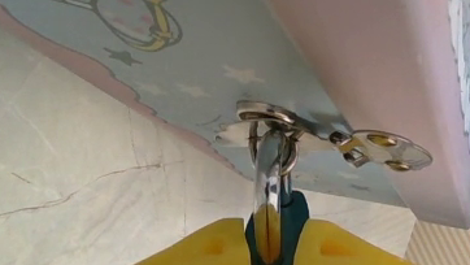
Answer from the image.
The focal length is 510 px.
the hasp at x=309, y=131 sideways correction (m; count right as positive) = +0.007
the padlock at x=270, y=189 gripper-relative location (m; use signs: + is right and down and forward) = [-0.001, -0.017, -0.002]
up-down alignment to the hasp at x=309, y=131, tool frame (m; positive means down) = -0.018
range to the hasp at x=309, y=131 (m) = 0.095
